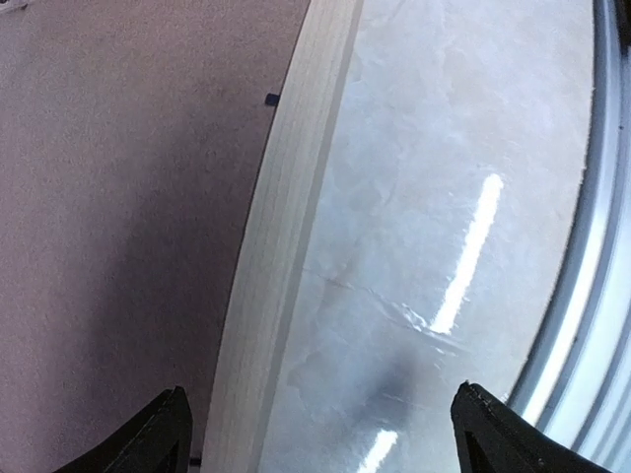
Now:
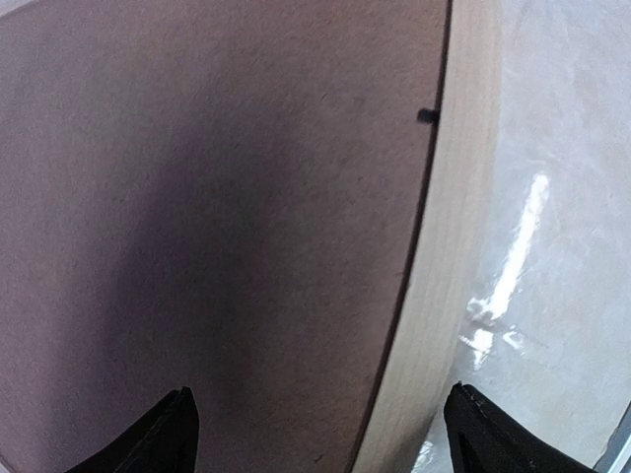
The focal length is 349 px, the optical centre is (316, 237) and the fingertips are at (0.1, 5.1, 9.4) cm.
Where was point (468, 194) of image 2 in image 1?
[297, 160]
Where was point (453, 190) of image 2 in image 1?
[283, 157]
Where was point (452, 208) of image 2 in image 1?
[281, 172]
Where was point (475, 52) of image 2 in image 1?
[322, 44]
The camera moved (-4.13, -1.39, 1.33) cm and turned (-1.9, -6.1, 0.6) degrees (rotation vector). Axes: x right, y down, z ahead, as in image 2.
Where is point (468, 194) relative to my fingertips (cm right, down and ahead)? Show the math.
In image 1: (297, 160)
Lens distortion: too large to triangulate
Depth by eye ~ 10.9 cm
Right of the camera ~ 5.1 cm
Down from the camera ~ -1.4 cm
Offset = (right, down, depth) - fingertips = (5.1, -1.4, 10.9) - (0.1, 5.1, 9.4) = (5.0, -6.5, 1.5) cm
Between the fingers? no
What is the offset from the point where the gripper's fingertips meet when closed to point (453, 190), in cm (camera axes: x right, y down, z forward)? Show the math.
In image 1: (283, 157)
Lens distortion: small
Without the rotation = (283, 157) rotated by (1.9, 6.1, -0.6) degrees = (319, 145)
Disparity in x = 319 - 453 = -134 px
Pixels from centre = 319 - 316 = 3 px
Depth = (focal length * move right - pixels from centre * move ahead) / disparity = (349 * (-4.13) - 3 * 1.33) / (-134) = (-1441.37 - 3.99) / (-134) = -1445.36 / (-134) = 10.8 cm
Right of the camera ~ 4.4 cm
Down from the camera ~ -1.5 cm
Offset = (right, down, depth) - fingertips = (4.4, -1.5, 10.8) - (0.1, 5.1, 9.4) = (4.3, -6.6, 1.4) cm
Between the fingers? no
